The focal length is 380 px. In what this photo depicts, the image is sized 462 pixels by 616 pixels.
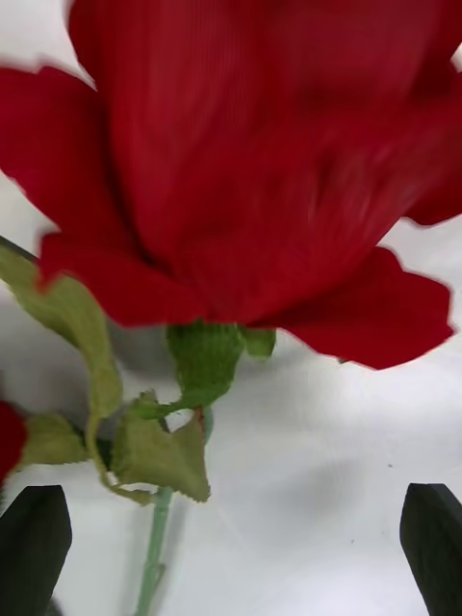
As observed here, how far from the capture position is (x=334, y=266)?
6.3 centimetres

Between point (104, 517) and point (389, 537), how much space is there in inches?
4.40

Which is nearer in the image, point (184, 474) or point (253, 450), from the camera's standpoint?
point (184, 474)

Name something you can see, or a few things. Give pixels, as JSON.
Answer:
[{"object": "bloom", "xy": [260, 163]}]

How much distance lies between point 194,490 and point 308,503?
0.224 ft

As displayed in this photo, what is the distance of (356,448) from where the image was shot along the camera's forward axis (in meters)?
0.131

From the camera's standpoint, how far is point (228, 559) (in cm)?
15.3

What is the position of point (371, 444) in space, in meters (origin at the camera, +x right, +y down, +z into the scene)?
(0.050, 0.047, 0.130)

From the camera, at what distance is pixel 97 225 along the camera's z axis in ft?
0.207

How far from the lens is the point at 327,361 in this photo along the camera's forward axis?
12.1cm

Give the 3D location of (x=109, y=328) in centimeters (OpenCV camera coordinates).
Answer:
(-3.7, 0.6, 12.2)

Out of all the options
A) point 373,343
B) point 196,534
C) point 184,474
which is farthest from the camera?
point 196,534

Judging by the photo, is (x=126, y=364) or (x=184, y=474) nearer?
(x=184, y=474)

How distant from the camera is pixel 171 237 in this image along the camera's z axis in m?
0.057

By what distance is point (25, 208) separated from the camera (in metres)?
0.110

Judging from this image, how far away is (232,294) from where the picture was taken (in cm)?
6.1

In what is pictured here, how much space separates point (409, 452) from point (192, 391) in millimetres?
98

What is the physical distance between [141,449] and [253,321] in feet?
0.152
